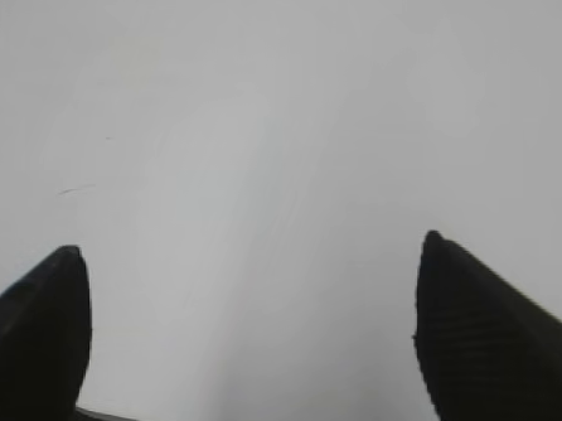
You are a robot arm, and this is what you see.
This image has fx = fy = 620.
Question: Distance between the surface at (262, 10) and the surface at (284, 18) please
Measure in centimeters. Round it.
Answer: ~2 centimetres

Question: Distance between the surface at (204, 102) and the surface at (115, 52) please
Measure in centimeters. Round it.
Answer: ~8 centimetres

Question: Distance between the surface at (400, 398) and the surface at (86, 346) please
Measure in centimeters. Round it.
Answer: ~24 centimetres

